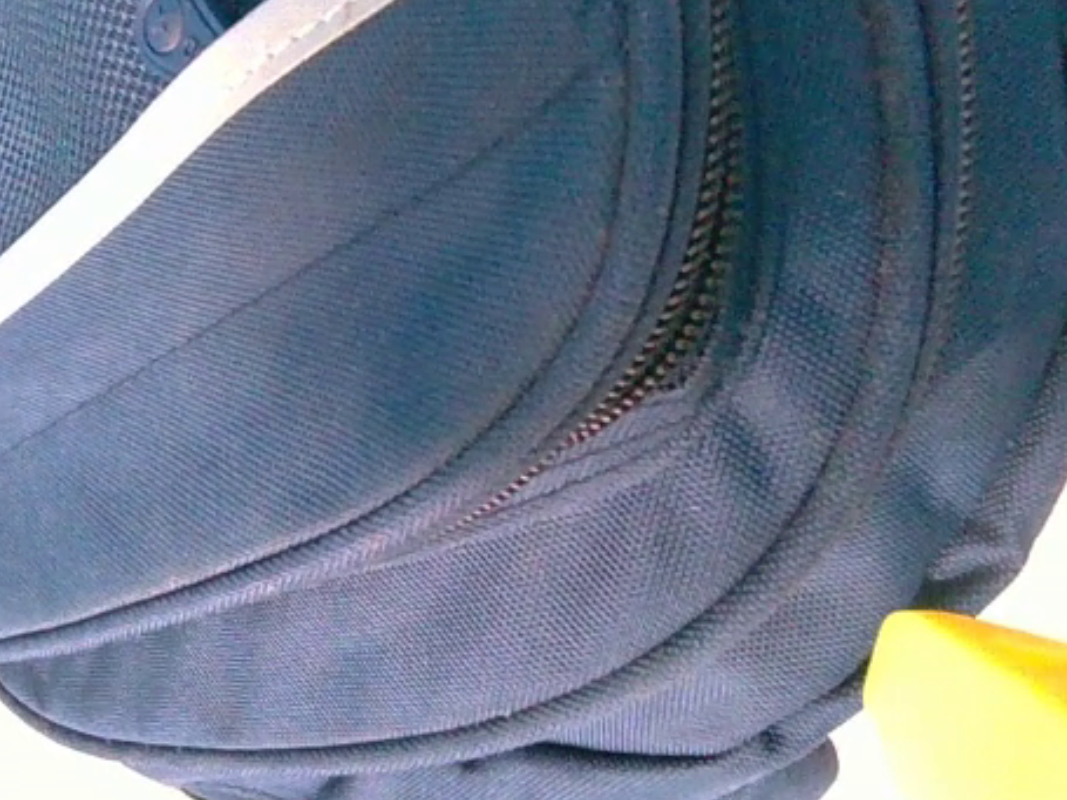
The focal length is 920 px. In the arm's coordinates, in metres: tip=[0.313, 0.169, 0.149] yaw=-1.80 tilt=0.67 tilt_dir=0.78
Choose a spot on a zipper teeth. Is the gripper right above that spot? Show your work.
Zipper teeth: pixel (678, 339)
Going straight down, the gripper lands at: (534, 567)
Offset right in the picture: about 0.020 m
Offset up in the picture: about 0.031 m
Picture right, in the arm's axes = (cos(yaw), sin(yaw)) = (cos(-1.80), sin(-1.80)) = (-0.227, -0.974)
Picture up, in the arm's axes = (-sin(yaw), cos(yaw)) = (0.974, -0.227)
Move = offset right * picture right + offset up * picture up = 0.020 * (-0.227, -0.974) + 0.031 * (0.974, -0.227) = (0.026, -0.027) m
Goal = tip + move = (0.313, 0.169) + (0.026, -0.027) = (0.339, 0.142) m
Distance to move = sqrt(0.026^2 + (-0.027)^2) = 0.037 m
Lined up (within 0.02 m)? 0.037 >= 0.02, so no
